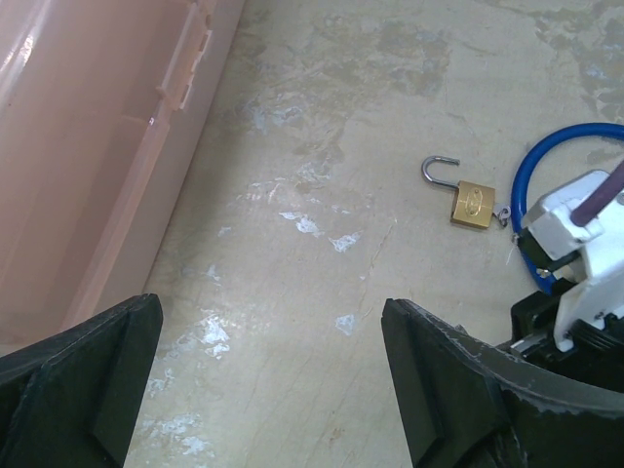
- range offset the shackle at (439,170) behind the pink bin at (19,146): 20.4 cm.
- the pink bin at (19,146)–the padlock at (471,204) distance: 32.7 cm.
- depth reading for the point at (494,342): 34.8 cm.
